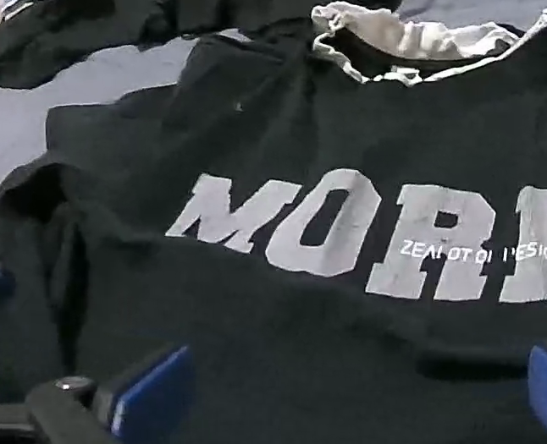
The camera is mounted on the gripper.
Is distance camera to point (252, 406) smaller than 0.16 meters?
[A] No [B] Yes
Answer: [A]
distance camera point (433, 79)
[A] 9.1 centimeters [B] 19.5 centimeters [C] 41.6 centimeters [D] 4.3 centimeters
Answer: [C]
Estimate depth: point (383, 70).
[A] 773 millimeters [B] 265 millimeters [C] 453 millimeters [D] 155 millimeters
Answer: [C]
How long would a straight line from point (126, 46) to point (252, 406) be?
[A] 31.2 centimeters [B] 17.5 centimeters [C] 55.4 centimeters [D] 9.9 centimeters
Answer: [C]
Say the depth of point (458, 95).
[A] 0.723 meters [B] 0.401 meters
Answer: [B]
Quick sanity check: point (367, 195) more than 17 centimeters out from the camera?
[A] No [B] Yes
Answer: [B]
